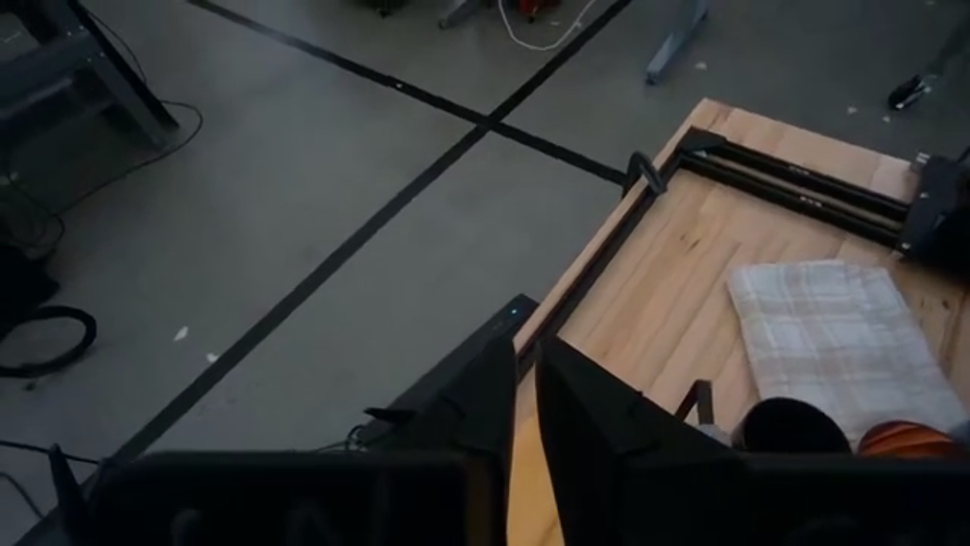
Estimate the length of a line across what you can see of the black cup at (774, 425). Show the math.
True size ~ 7.3 cm
Endpoints: (738, 425), (837, 425)
Apparent size = 837 - 738 = 99 px
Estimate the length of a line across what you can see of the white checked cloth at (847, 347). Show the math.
True size ~ 20.6 cm
Endpoints: (750, 362), (923, 337)
Apparent size = sqrt((923 - 750)**2 + (362 - 337)**2) = 175 px
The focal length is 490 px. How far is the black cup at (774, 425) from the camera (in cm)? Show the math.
Distance = focal length * true size / apparent size = 490 * 7.3 / 99 = 36.1 cm
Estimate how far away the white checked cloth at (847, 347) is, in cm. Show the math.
Distance = focal length * true size / apparent size = 490 * 20.6 / 175 = 57.7 cm
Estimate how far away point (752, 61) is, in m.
2.350
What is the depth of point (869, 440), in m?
0.374
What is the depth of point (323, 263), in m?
1.852
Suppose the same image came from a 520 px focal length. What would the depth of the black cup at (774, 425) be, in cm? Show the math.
Distance = focal length * true size / apparent size = 520 * 7.3 / 99 = 38.3 cm
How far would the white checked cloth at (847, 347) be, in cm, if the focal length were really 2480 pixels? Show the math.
Distance = focal length * true size / apparent size = 2480 * 20.6 / 175 = 291.9 cm
